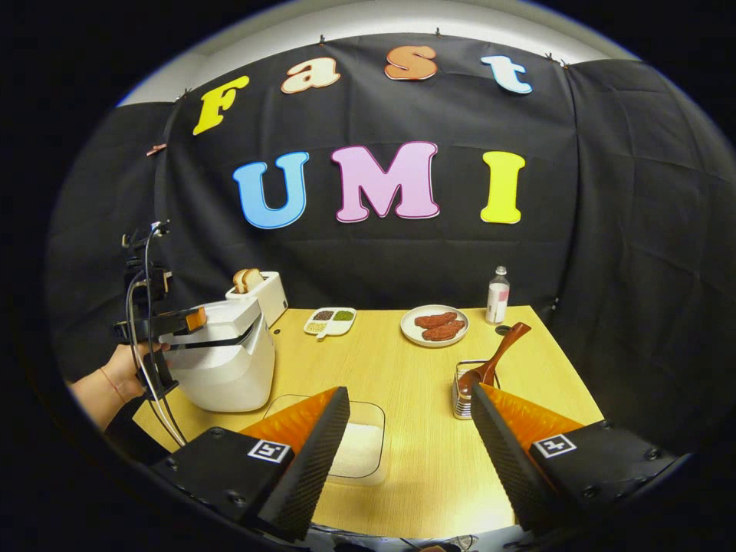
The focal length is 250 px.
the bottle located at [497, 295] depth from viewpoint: 24.2 in.
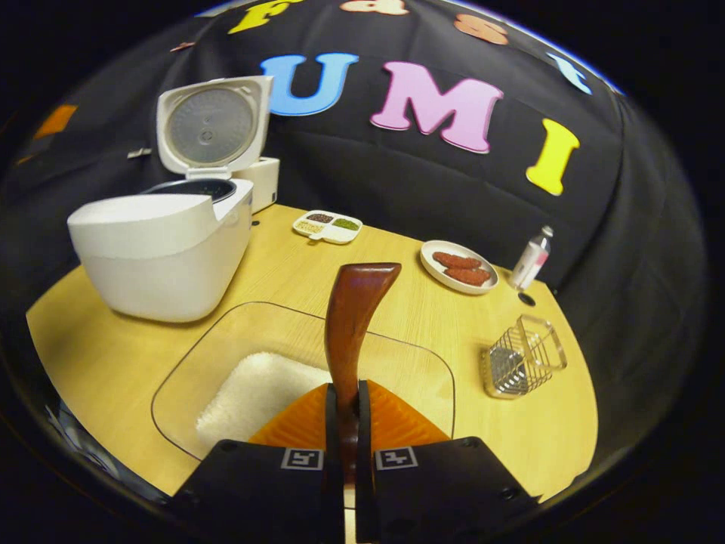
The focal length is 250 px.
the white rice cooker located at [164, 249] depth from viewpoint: 6.4 in.
